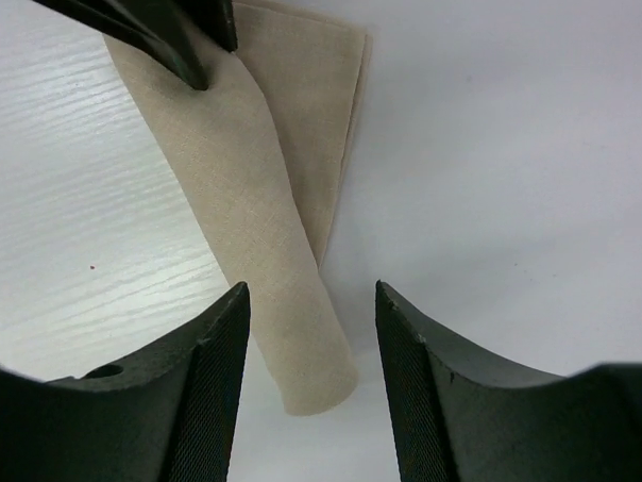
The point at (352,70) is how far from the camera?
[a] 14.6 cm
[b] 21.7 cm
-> [b]
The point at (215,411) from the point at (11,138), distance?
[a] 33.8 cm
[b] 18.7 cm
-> [b]
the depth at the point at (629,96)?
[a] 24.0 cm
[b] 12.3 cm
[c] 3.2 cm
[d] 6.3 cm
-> [a]
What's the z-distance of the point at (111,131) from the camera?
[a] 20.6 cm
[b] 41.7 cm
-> [a]
